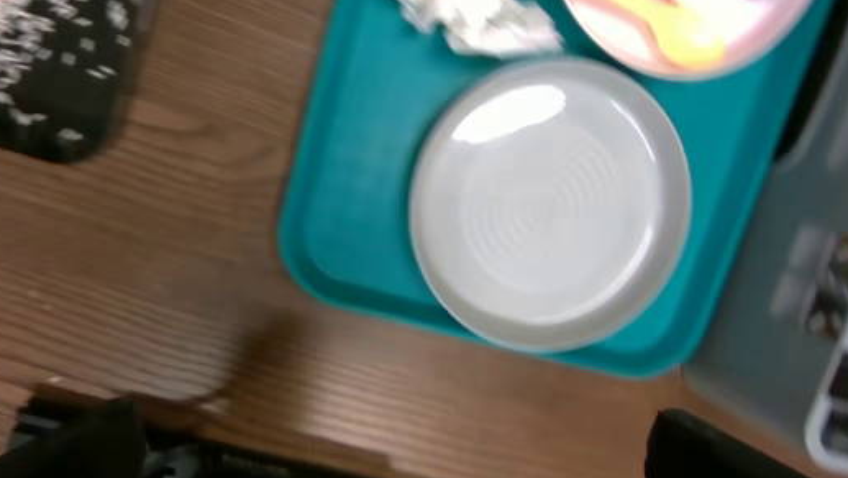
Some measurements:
finger alignment to the pink plate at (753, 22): 0.23m right, 0.05m up
depth at the pink plate: 0.34m
